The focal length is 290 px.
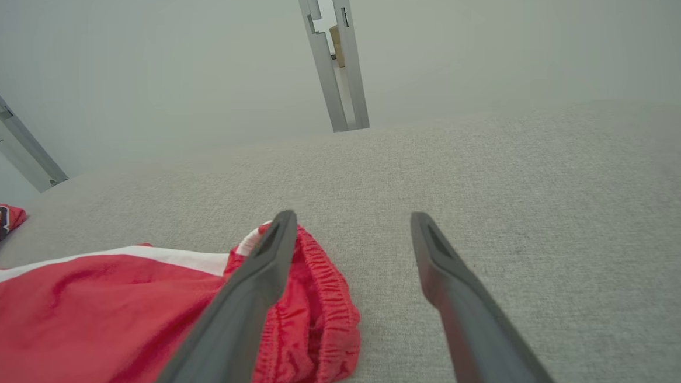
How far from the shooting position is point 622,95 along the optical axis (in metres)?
0.609

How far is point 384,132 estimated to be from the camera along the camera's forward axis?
0.391 m

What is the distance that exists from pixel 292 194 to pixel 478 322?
0.245 m

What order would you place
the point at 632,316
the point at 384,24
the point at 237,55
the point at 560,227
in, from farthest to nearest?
the point at 237,55 → the point at 384,24 → the point at 560,227 → the point at 632,316

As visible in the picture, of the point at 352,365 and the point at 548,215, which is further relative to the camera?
the point at 548,215

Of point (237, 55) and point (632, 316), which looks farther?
point (237, 55)

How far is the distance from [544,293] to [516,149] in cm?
16.6

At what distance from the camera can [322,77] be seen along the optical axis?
670 mm

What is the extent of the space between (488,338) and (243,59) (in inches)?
28.92

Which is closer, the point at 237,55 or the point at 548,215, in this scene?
the point at 548,215

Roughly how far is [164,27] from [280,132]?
342mm

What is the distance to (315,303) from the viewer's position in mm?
156

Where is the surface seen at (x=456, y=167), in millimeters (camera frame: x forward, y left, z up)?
(277, -112, 23)

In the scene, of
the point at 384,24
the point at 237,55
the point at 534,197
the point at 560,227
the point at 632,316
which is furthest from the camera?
the point at 237,55

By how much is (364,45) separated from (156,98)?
21.50 inches

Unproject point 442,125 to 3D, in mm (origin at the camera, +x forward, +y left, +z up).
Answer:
(375, -133, 85)

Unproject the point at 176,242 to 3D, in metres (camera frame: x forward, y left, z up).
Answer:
(0.272, 0.156, -0.048)

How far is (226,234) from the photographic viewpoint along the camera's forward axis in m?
0.263

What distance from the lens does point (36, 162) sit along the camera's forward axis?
87.0 cm

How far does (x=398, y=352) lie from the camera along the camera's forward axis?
157 mm

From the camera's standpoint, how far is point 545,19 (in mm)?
548

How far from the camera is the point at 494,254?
190 mm

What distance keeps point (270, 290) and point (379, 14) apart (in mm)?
634
